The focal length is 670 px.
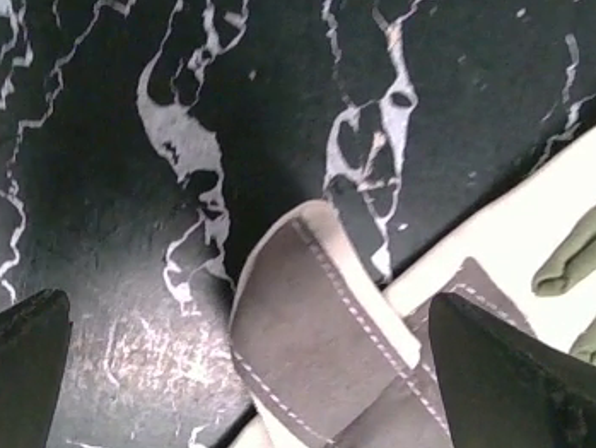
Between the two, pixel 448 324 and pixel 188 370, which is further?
pixel 188 370

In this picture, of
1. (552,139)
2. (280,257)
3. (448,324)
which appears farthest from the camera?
(552,139)

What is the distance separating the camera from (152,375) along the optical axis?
7.64 inches

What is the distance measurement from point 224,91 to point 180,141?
0.059 feet

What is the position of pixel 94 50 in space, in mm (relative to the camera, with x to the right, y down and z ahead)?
(-52, -44, 168)

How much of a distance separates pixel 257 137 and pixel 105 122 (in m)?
0.041

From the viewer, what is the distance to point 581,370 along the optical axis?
101 mm

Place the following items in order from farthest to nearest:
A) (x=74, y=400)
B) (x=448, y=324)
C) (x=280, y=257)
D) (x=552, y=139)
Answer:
(x=552, y=139), (x=74, y=400), (x=280, y=257), (x=448, y=324)

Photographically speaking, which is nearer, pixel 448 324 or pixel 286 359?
pixel 448 324

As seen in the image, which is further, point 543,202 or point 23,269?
point 543,202

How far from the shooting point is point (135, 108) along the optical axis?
17.5cm

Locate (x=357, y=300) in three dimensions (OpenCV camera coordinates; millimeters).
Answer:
(16, 20, 182)

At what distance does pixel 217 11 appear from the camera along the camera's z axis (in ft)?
0.572

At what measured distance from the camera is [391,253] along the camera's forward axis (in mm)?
206

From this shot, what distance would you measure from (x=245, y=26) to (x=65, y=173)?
0.202 feet

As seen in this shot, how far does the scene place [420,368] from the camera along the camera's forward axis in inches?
8.15

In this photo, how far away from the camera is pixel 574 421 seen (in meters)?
0.085

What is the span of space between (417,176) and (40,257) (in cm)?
11.1

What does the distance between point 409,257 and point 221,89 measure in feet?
0.253

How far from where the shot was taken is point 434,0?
0.625 feet

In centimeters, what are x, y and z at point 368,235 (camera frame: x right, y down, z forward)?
(2.1, 0.3, 20.2)

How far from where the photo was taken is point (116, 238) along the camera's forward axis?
0.595 feet

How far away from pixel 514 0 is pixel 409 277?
86 mm
